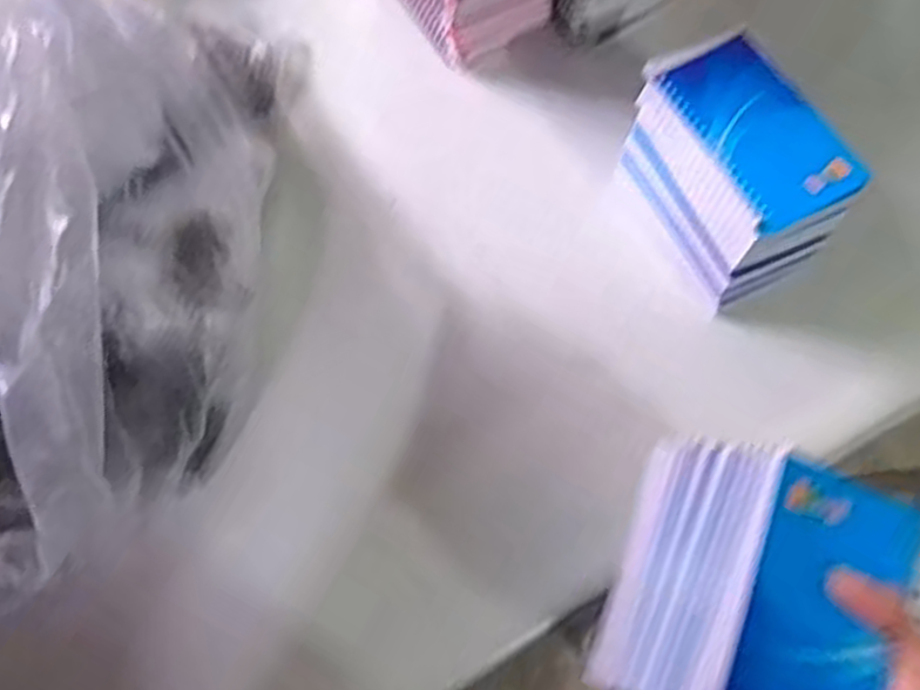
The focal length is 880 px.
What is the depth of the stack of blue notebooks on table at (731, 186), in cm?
60.0
